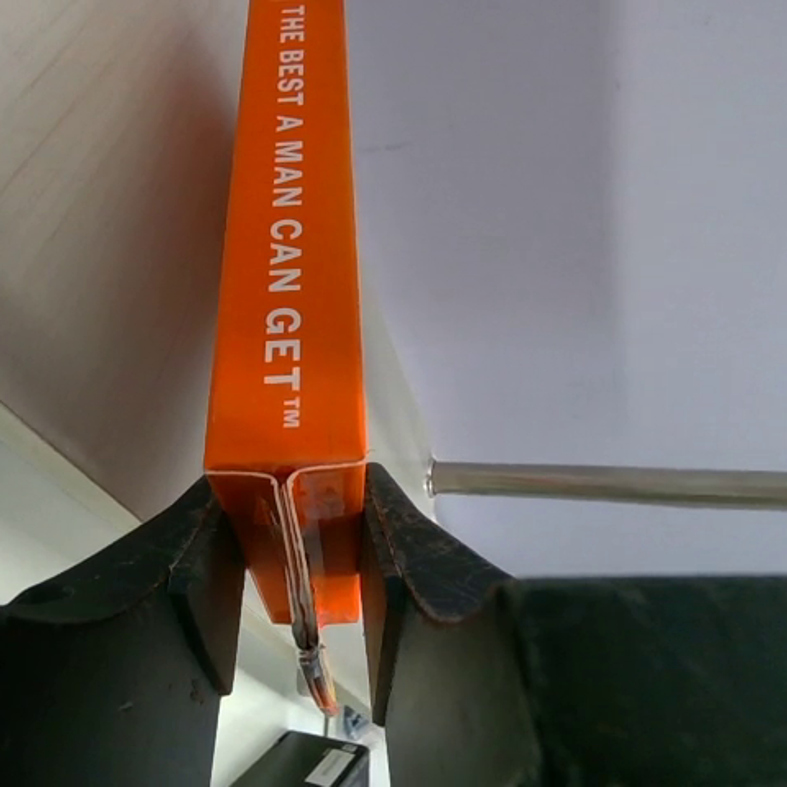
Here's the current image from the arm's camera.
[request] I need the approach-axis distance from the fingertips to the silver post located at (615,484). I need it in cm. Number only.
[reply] 14.7
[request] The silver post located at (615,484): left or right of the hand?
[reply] right
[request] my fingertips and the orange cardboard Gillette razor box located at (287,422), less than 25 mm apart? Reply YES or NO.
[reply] NO
